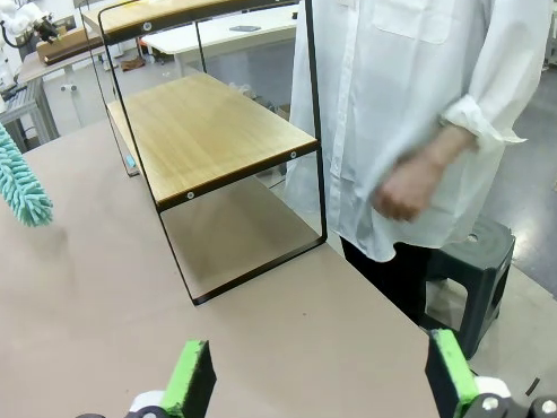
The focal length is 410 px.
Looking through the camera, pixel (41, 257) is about 62.2 centimeters away.
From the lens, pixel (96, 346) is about 46.5 centimeters away.
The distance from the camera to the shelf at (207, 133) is 52.8 centimeters.
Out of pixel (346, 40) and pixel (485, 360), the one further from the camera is pixel (485, 360).
